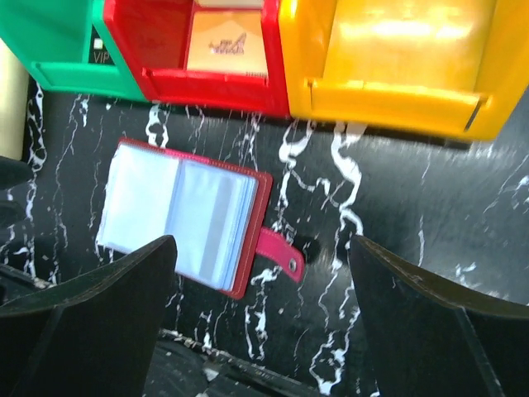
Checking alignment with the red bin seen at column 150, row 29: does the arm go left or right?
left
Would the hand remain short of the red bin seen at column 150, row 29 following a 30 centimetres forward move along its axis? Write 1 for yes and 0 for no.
0
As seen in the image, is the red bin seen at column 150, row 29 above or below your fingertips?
above
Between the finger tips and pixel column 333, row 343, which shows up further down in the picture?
pixel column 333, row 343
